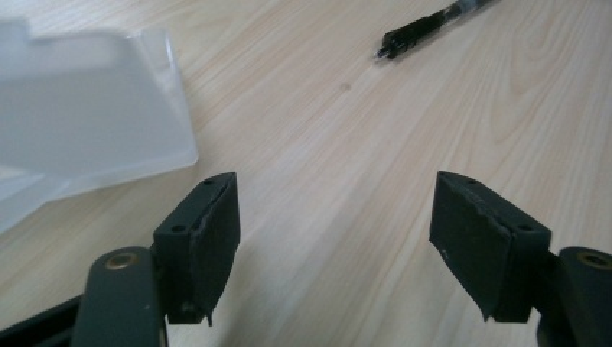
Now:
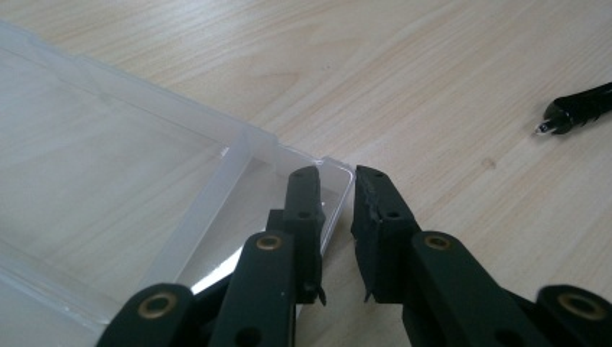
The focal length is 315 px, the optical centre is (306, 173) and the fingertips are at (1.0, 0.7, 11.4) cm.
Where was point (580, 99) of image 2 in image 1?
[403, 29]
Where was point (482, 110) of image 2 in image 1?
[336, 52]
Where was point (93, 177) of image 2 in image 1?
out of view
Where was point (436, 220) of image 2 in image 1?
[308, 133]
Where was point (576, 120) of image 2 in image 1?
[400, 44]
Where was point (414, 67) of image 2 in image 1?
[279, 30]
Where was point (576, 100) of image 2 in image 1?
[400, 31]
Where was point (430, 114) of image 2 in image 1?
[295, 61]
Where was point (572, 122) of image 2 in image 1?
[398, 46]
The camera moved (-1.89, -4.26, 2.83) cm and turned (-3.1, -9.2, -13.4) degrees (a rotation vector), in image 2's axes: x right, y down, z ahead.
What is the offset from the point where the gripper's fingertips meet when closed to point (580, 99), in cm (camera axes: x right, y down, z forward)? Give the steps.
Match in image 1: (403, 29)
Lens distortion: small
With the camera's turn undone = (403, 29) rotated by (3.1, 9.2, 13.4) degrees = (502, 32)
Disparity in x = 502 - 580 = -78 px
Pixels from centre = 502 - 306 = 196 px
Depth = (focal length * move right - pixels from centre * move ahead) / disparity = (315 * (-1.89) - 196 * 2.83) / (-78) = (-595.35 - 554.68) / (-78) = -1150.03 / (-78) = 14.7 cm
Right of the camera ≈ 13.0 cm
Down from the camera ≈ -3.5 cm
From the fingertips = (right, down, depth) - fingertips = (13.0, -3.5, 14.7) - (1.0, 0.7, 11.4) = (12.0, -4.2, 3.3) cm
Is that point where the fingertips would close? no
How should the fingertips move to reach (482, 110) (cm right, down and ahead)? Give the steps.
Match in image 1: (336, 52)
Lens distortion: small
With the camera's turn undone = (336, 52) rotated by (3.1, 9.2, 13.4) degrees = (421, 44)
Disparity in y = 44 - 110 = -66 px
Pixels from centre = 44 - 173 = -129 px
Depth = (focal length * move down - pixels from centre * move ahead) / disparity = (315 * (-4.26) - (-129) * 2.83) / (-66) = (-1341.9 - (-365.07)) / (-66) = -976.83 / (-66) = 14.8 cm
Right of the camera = (x - centre x) * depth / focal length = (482 - 306) * 14.8 / 315 = 8.3 cm
Down from the camera = (y - centre y) * depth / focal length = (110 - 173) * 14.8 / 315 = -3.0 cm
From the fingertips = (right, down, depth) - fingertips = (8.3, -3.0, 14.8) - (1.0, 0.7, 11.4) = (7.3, -3.7, 3.4) cm
Is that point where the fingertips would close? no
